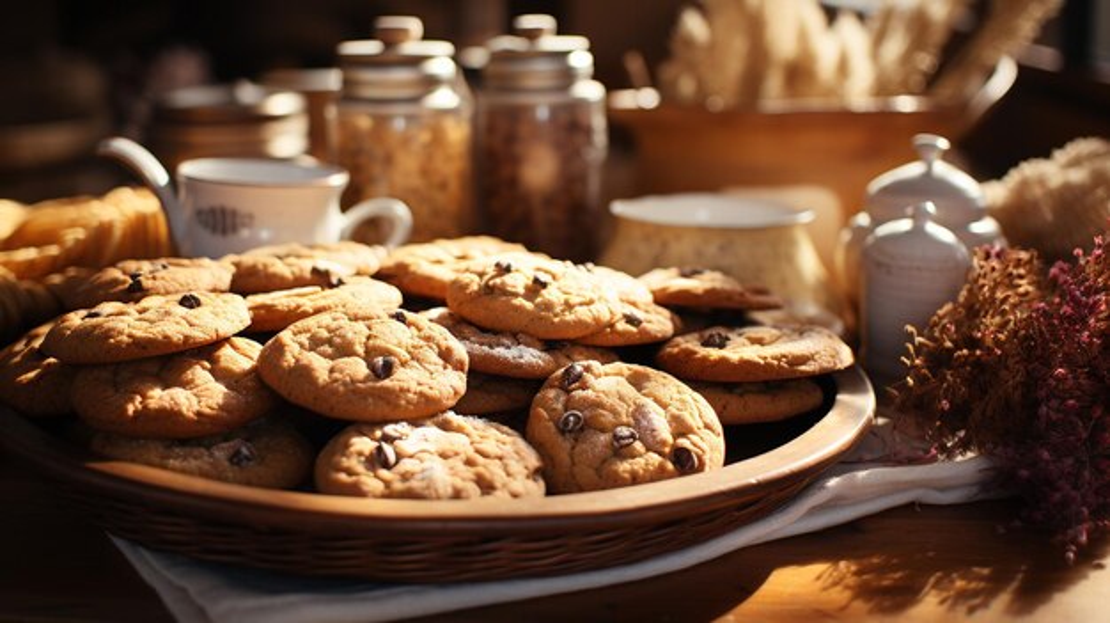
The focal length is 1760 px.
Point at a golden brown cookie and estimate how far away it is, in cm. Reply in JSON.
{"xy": [429, 460], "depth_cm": 77.0}
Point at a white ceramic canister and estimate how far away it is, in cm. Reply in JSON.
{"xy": [906, 284], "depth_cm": 93.9}
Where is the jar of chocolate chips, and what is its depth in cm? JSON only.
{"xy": [541, 139], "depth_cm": 108.7}
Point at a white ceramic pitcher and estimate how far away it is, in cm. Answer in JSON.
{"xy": [254, 201], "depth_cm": 98.9}
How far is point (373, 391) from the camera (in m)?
0.783
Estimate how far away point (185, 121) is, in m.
1.183
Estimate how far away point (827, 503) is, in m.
0.839
